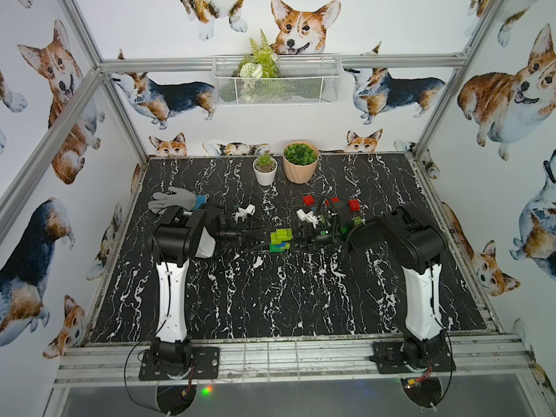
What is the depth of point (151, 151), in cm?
125.7
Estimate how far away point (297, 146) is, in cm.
111.2
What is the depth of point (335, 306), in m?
0.849
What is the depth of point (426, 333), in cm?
64.3
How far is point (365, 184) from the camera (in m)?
1.155
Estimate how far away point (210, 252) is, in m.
0.812
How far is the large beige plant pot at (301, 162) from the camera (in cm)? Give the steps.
True size ≈ 17.3 cm
Edges: (301, 140), (301, 185)
Apparent size = 185 − 140 = 45 px
Focal length ≈ 290 px
Distance = focal length × true size ÷ apparent size = 290 × 17.3 ÷ 45 = 111.5 cm
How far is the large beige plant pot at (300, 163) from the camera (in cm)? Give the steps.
True size ≈ 13.1 cm
Edges: (282, 163), (318, 163)
Apparent size = 318 − 282 = 36 px
Distance = focal length × true size ÷ apparent size = 290 × 13.1 ÷ 36 = 105.5 cm
